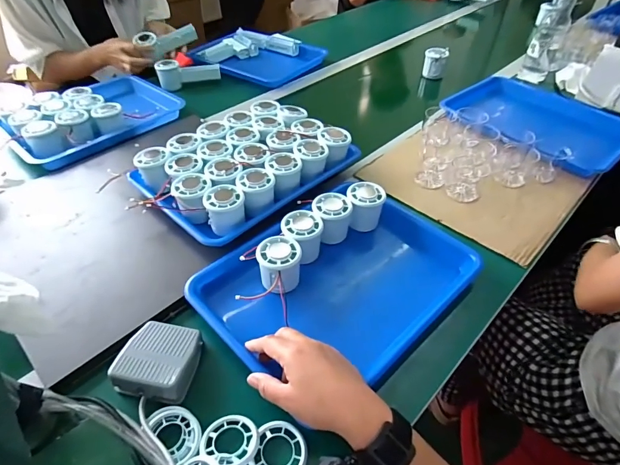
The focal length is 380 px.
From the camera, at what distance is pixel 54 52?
3.424ft

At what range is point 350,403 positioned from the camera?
0.335 metres

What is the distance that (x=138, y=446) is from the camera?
1.074 ft

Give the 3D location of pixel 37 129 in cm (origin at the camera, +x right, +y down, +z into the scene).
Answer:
(-51.0, -19.2, 70.6)

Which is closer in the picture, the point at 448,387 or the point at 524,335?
the point at 524,335

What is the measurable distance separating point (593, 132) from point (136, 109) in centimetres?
101.5

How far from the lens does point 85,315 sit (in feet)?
1.486

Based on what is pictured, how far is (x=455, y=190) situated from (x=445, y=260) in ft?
0.572

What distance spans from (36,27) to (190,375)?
3.660ft

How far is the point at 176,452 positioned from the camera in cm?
35.6

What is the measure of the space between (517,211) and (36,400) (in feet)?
2.270

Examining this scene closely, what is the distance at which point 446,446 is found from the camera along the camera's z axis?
1.097 metres

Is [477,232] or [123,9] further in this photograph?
[123,9]

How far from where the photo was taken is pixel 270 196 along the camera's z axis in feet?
1.919

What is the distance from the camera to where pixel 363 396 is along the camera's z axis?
0.349 meters

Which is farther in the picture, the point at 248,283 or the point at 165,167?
the point at 165,167

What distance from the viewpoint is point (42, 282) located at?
1.617 feet

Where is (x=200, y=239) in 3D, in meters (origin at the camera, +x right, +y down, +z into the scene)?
(-0.151, 0.010, 0.518)

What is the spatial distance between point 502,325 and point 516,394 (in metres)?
0.137

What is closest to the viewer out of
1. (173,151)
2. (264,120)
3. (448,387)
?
(173,151)

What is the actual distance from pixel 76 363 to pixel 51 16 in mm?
1032

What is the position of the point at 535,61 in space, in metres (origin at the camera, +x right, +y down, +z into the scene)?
(0.561, -0.425, 0.983)

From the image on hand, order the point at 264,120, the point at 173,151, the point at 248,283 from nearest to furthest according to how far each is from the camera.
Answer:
the point at 248,283 → the point at 173,151 → the point at 264,120
